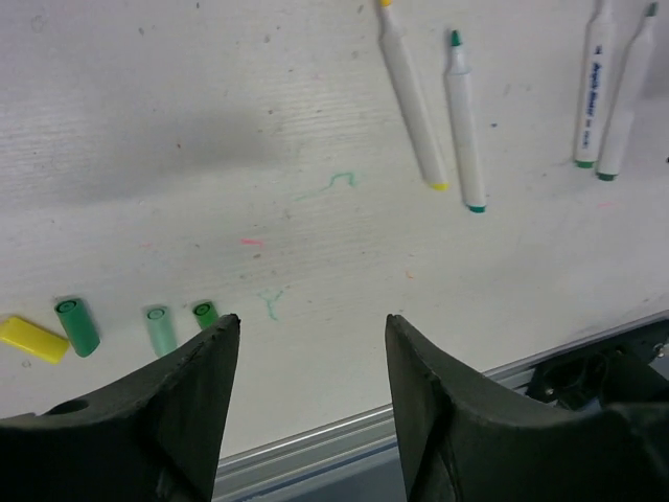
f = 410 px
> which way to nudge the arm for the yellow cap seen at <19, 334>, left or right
left
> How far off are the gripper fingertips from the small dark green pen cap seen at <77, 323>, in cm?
13.9 cm
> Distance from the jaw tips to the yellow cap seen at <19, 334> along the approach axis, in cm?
2.4 cm
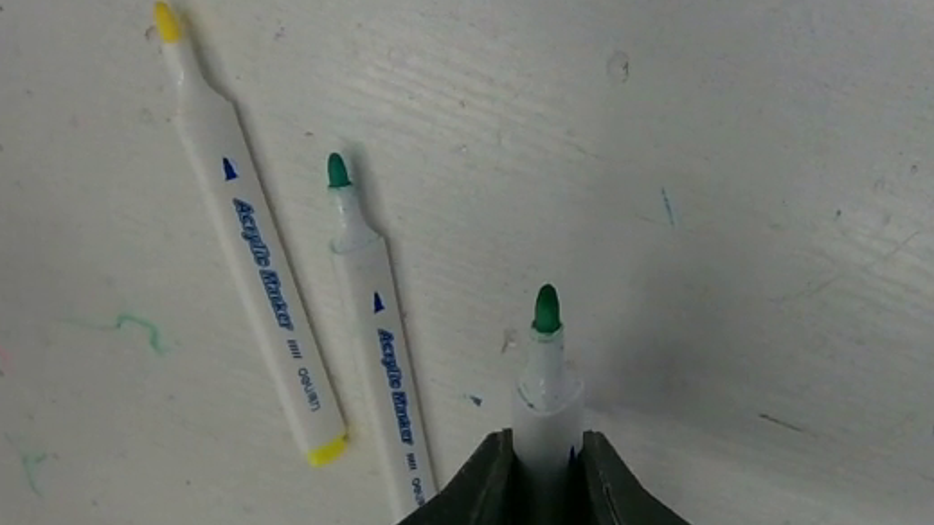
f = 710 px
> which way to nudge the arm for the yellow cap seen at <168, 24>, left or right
left
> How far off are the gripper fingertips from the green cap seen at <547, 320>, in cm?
3.6 cm
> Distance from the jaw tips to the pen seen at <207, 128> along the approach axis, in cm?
4.5 cm
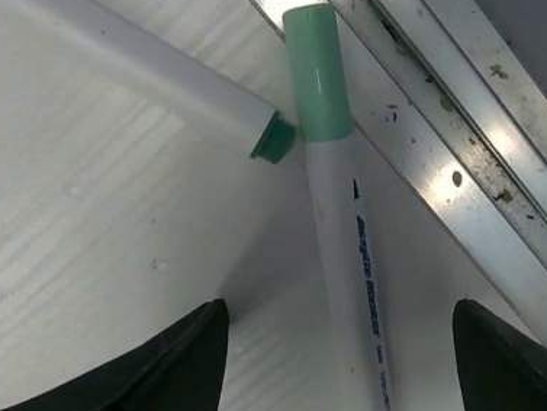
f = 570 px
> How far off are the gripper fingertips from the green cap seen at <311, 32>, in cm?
6.4 cm
